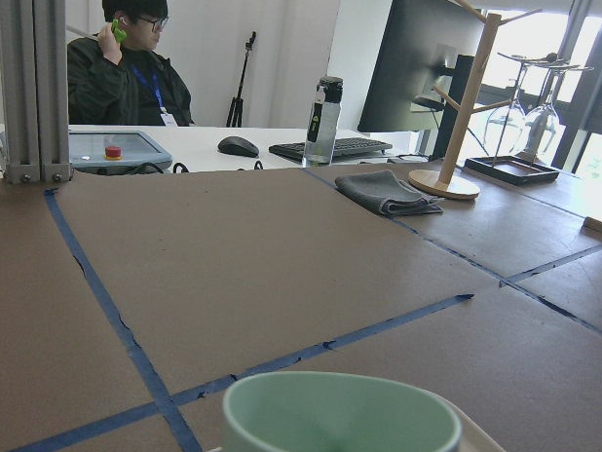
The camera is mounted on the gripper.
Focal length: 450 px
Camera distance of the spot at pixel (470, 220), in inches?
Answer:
about 27.2 inches
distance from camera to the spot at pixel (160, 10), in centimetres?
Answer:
about 160.8 centimetres
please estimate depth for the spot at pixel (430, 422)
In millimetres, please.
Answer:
about 159 millimetres
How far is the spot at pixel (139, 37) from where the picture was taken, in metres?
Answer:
about 1.627 metres
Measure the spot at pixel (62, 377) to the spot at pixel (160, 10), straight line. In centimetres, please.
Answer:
about 162.6 centimetres
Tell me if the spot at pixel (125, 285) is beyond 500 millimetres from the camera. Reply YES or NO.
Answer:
NO
